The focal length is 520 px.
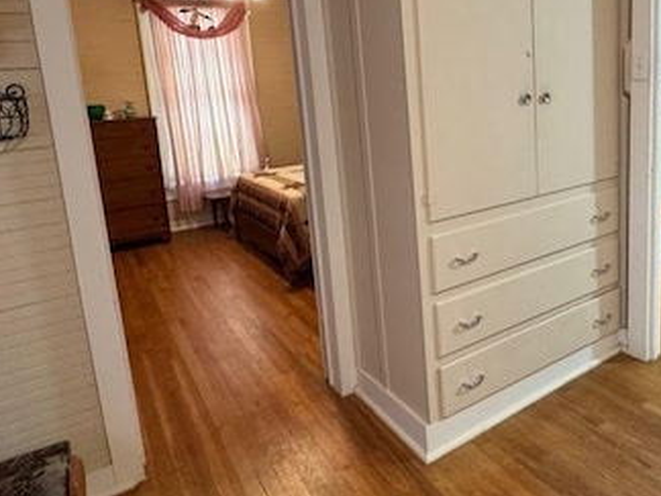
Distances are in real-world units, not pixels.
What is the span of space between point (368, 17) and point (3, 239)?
1331mm

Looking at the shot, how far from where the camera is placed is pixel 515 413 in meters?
2.14

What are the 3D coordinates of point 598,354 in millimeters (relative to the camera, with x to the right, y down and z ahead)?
(1261, 489, 2350)

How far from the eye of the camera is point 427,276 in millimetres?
1805

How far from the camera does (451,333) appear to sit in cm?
191

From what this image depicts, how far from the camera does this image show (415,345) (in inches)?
76.8

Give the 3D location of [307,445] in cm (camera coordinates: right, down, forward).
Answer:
(-6, 74, 222)

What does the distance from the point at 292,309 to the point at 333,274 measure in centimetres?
118

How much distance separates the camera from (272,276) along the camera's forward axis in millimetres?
4098

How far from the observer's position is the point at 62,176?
70.5 inches

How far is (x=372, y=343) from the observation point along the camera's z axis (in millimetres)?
2300

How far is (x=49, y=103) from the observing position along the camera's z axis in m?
1.72

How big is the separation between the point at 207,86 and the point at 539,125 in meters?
4.21

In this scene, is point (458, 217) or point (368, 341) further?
point (368, 341)

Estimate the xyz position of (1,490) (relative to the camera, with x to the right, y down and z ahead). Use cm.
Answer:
(-88, 65, 177)

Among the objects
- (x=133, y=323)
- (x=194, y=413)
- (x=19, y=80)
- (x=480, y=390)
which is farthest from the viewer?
(x=133, y=323)

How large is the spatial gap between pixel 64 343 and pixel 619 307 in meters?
2.26

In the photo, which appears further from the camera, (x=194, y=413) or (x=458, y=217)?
(x=194, y=413)

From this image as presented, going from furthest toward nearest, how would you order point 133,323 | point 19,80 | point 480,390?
point 133,323, point 480,390, point 19,80

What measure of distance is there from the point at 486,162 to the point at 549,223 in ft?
1.47

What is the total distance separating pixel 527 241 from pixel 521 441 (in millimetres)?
750

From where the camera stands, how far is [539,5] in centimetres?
173

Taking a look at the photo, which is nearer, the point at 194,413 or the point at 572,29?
the point at 572,29
